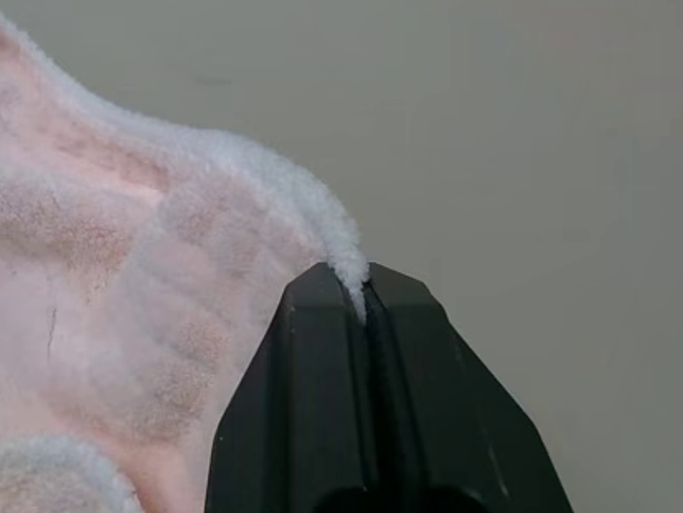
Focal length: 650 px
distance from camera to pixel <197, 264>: 4.1in.
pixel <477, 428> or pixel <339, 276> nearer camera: Pixel <477, 428>.
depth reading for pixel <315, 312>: 3.0in.
